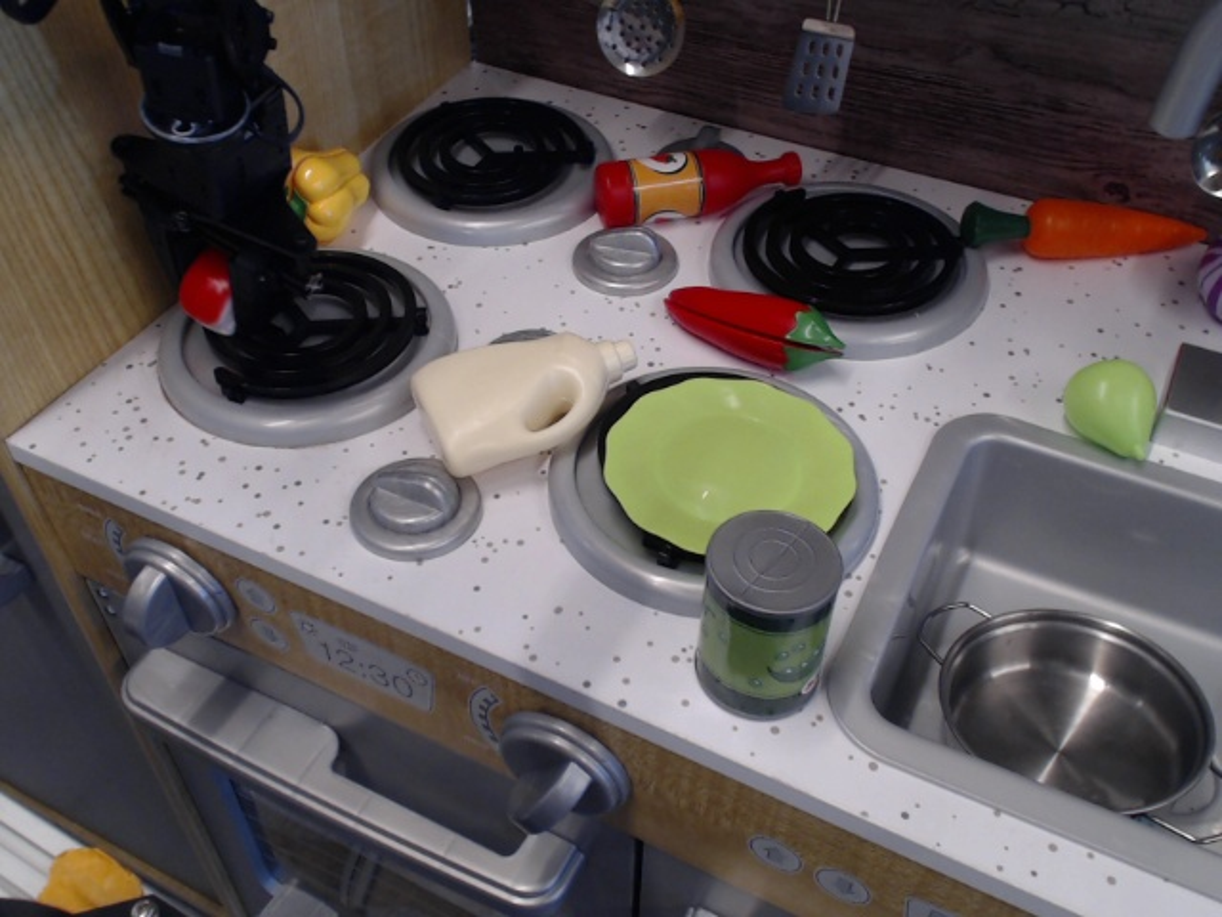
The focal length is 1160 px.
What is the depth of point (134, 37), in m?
0.406
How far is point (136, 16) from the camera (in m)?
0.416
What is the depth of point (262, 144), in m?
0.465
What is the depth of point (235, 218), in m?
0.471
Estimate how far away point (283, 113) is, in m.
0.467
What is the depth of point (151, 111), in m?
0.430
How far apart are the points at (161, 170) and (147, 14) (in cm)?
7.9
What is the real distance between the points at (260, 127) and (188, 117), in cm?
3.4
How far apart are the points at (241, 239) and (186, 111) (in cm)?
7.1
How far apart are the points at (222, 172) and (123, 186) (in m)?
0.077
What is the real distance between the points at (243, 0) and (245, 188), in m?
0.086
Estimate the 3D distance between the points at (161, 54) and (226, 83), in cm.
2.5
